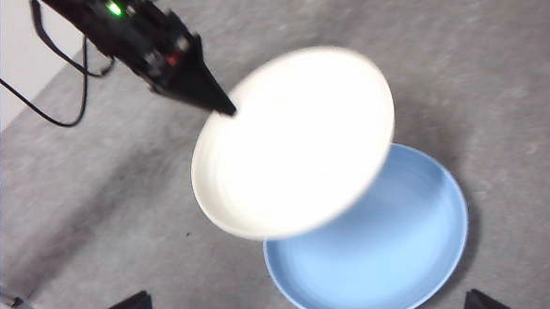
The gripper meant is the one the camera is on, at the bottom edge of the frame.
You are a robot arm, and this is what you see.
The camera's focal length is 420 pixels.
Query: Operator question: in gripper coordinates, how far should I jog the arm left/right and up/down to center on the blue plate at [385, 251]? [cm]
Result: Right 7.6 cm, down 12.4 cm.
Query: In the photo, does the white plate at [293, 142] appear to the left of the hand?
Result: Yep.
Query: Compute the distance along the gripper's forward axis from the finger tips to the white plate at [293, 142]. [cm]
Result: 28.4 cm.
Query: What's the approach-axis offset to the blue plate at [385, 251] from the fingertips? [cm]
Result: 26.8 cm.
